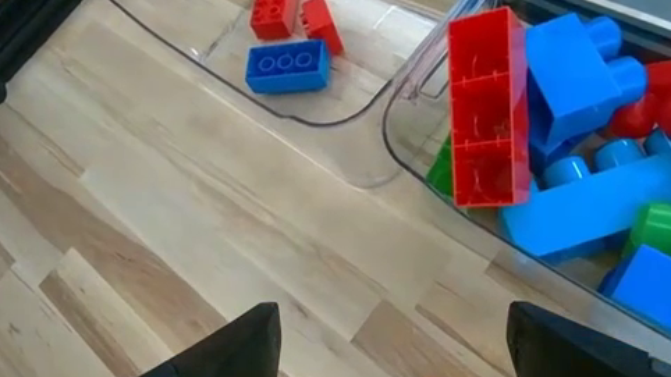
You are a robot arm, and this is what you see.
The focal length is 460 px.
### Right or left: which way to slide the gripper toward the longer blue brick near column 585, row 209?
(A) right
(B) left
(A) right

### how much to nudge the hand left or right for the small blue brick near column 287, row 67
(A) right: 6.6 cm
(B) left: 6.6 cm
(B) left: 6.6 cm

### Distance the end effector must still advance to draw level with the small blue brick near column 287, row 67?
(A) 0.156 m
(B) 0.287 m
(B) 0.287 m

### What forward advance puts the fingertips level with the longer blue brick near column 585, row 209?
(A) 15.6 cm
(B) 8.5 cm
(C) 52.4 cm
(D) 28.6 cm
(A) 15.6 cm

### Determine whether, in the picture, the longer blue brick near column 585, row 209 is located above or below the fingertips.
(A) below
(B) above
(B) above

